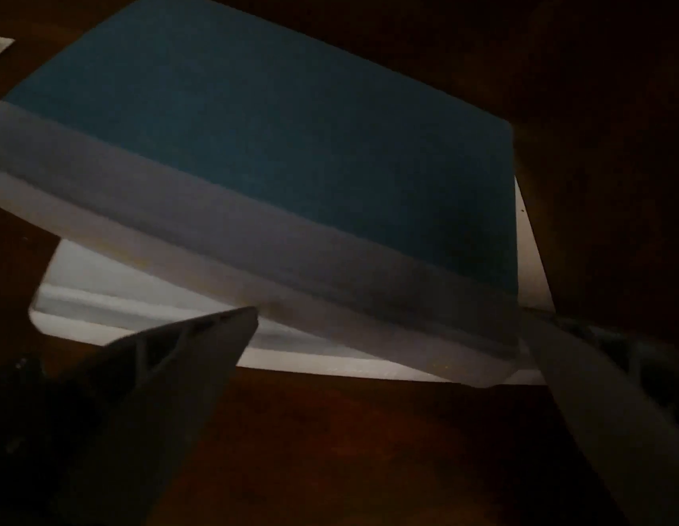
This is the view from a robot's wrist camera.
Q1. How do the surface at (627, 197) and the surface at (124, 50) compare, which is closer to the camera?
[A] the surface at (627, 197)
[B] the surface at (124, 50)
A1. [A] the surface at (627, 197)

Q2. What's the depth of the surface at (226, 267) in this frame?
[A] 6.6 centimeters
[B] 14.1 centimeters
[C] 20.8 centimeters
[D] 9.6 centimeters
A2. [B] 14.1 centimeters

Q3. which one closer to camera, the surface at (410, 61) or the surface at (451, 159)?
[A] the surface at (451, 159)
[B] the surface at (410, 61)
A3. [A] the surface at (451, 159)

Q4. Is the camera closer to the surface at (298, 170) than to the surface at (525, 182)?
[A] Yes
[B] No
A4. [A] Yes

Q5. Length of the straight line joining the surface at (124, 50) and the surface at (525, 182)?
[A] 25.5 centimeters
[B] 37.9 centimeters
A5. [A] 25.5 centimeters

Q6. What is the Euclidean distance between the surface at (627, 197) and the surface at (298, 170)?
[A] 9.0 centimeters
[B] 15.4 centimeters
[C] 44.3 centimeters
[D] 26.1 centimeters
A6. [B] 15.4 centimeters

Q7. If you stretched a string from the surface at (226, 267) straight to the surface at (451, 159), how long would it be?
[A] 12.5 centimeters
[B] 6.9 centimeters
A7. [A] 12.5 centimeters

